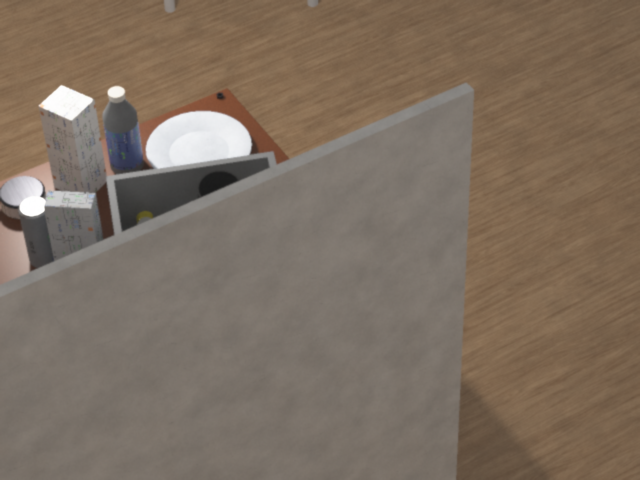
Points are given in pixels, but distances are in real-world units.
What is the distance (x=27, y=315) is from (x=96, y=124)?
871 mm

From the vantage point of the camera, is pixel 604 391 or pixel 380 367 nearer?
pixel 380 367

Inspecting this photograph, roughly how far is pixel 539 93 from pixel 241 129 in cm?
127.7

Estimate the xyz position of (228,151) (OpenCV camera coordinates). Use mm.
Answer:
(-172, -167, 3291)

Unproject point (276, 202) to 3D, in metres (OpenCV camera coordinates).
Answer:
(-0.061, -0.053, 2.456)

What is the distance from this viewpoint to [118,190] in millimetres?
3098

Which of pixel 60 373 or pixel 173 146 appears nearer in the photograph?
pixel 60 373

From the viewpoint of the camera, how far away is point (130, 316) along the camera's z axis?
2441 mm

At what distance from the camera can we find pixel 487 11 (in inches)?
181.23

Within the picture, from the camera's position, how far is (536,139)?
4.255 meters

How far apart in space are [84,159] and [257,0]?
5.283 ft

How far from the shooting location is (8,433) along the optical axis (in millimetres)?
2458

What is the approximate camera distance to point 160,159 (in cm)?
327.0

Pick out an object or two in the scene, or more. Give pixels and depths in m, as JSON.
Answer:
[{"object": "can", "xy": [36, 231], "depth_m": 3.026}]

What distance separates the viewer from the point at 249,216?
8.016 feet

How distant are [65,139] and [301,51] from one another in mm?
1485

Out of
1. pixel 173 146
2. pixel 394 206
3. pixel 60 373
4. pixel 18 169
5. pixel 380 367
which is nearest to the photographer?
pixel 60 373

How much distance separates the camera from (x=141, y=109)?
172.15 inches
